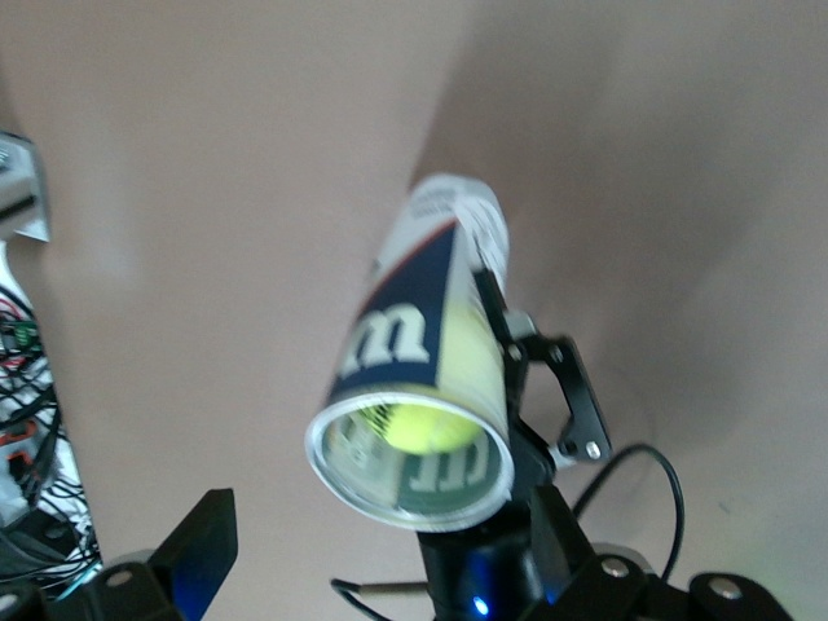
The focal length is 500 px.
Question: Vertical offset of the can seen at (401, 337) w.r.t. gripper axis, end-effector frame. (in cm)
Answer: 5 centimetres up.

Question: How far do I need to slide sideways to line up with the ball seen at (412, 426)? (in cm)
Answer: 1 centimetre to the right.

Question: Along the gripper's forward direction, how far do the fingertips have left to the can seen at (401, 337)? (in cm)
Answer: 4 centimetres.

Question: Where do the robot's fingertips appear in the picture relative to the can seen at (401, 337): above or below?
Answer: In the picture, the robot's fingertips are below the can seen at (401, 337).

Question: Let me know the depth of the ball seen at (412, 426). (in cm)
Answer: 21 centimetres.

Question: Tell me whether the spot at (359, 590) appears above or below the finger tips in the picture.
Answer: In the picture, the spot at (359, 590) is below the finger tips.

